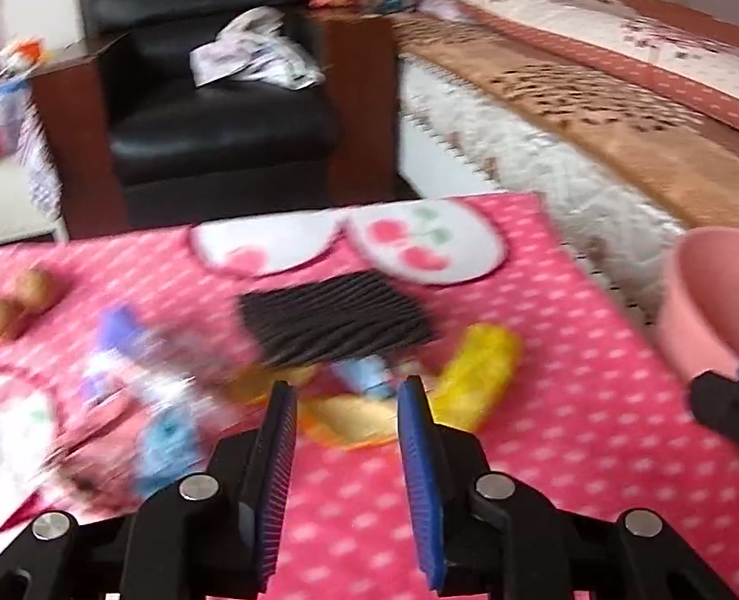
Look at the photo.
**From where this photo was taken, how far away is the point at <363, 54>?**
Maybe 1.090 m.

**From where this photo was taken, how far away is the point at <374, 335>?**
Maybe 0.235 m.

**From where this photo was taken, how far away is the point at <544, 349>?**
Maybe 0.295 m.

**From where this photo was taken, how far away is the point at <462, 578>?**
Maybe 0.069 m.

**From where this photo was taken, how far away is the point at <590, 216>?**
Maybe 0.666 m.

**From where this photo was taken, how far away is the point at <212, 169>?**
Maybe 1.130 m.

